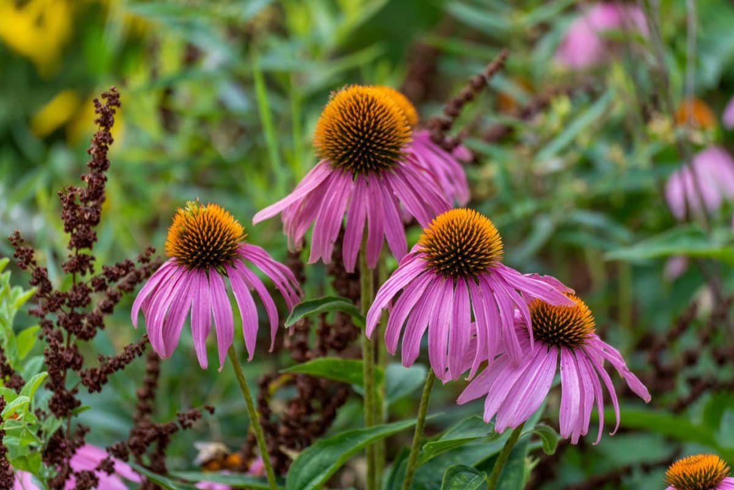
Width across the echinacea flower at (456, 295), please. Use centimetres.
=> 7.1
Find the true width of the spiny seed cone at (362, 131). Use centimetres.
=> 3.6
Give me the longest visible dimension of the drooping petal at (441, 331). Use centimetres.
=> 3.5
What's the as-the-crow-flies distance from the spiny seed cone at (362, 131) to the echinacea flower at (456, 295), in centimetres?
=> 8.4
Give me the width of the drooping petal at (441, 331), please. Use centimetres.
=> 0.7
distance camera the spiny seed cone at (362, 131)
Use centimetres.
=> 53.9
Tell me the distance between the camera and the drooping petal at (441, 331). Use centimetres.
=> 49.0
